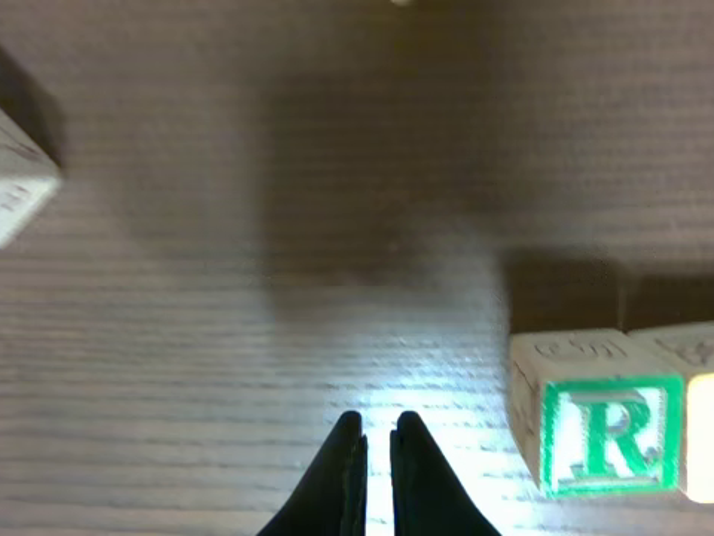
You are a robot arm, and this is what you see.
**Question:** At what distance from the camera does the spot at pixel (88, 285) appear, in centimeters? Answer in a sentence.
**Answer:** In this image, the depth of the spot at pixel (88, 285) is roughly 13.5 centimeters.

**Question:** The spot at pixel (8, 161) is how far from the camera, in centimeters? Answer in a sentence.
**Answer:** Along the camera's viewing axis, the spot at pixel (8, 161) is 11.4 centimeters out.

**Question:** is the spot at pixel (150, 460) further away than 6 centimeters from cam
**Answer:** yes

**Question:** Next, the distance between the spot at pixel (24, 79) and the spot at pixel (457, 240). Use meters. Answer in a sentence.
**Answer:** The vector from the spot at pixel (24, 79) to the spot at pixel (457, 240) has a length of 0.119 meters.

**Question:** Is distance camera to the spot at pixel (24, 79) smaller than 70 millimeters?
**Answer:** no

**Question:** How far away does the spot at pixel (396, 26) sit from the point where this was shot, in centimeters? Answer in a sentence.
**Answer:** The depth of the spot at pixel (396, 26) is 11.8 centimeters.

